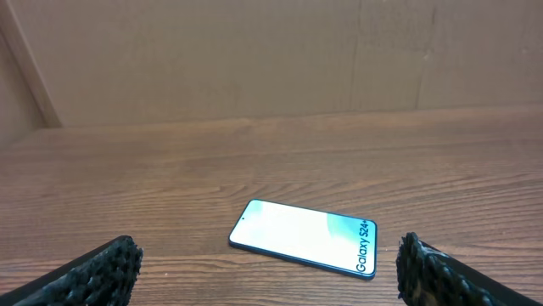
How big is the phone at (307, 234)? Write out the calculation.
Real span: about 15.5 cm
Endpoints: (239, 218), (376, 251)
Span in the image = sqrt((376 - 239)^2 + (251 - 218)^2) = 141 px
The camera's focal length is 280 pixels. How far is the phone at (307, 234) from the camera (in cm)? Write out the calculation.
Distance = focal length * real span / span in the image = 280 * 15.5 / 141 = 30.8 cm
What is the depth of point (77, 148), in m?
0.543
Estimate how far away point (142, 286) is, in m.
0.272
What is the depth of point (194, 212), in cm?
36.0
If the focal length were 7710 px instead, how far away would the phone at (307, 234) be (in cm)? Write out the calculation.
Distance = focal length * real span / span in the image = 7710 * 15.5 / 141 = 847.6 cm
